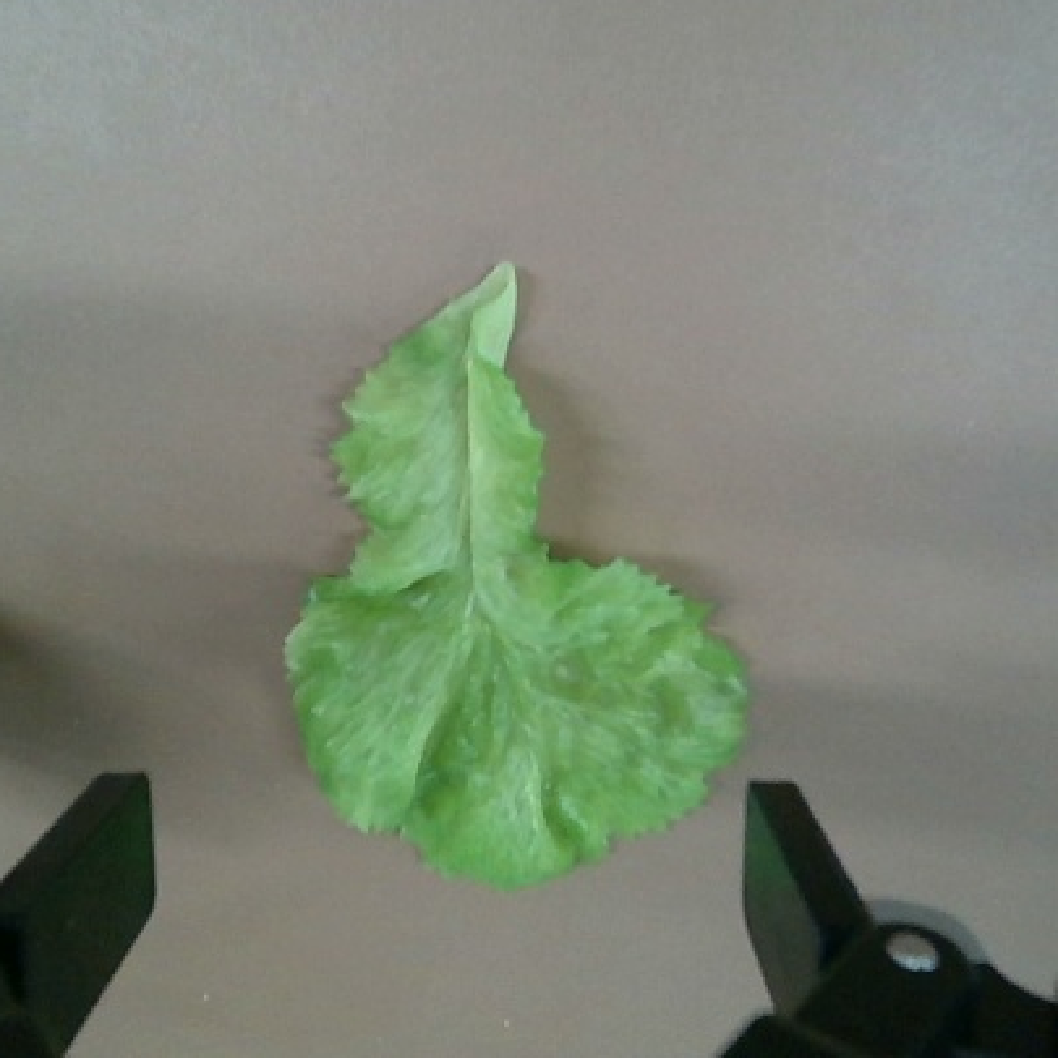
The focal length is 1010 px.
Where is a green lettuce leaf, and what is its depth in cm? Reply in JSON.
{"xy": [513, 706], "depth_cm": 27.6}
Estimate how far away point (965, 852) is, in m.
0.287
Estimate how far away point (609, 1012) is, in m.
0.307
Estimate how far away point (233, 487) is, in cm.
28.2
